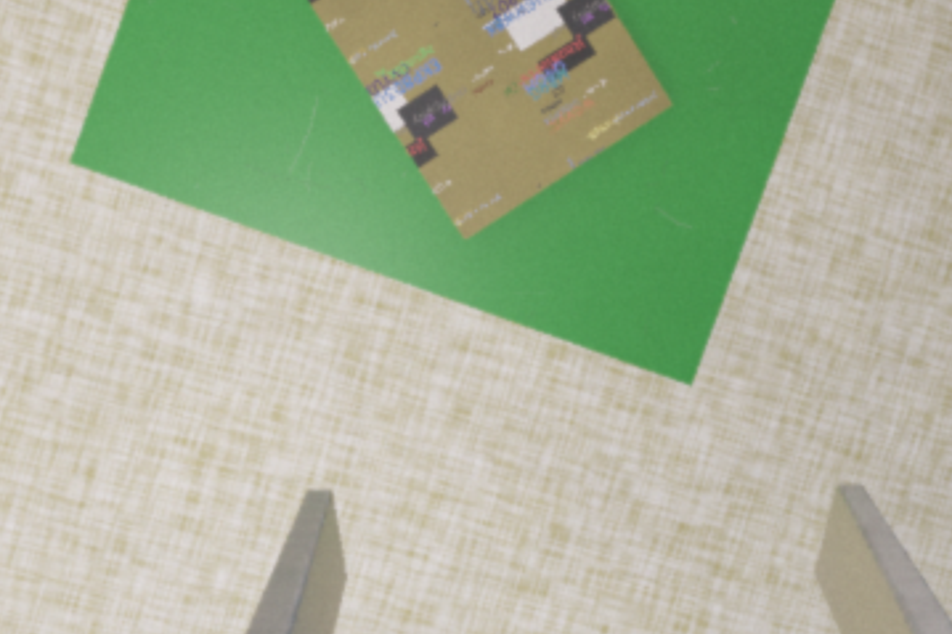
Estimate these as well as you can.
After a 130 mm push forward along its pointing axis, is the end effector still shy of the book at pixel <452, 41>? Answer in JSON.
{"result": true}
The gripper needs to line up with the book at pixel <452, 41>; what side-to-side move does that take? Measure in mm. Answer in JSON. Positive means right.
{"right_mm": -41}
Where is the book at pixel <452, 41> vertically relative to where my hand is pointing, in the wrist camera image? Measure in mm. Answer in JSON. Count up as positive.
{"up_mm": 23}
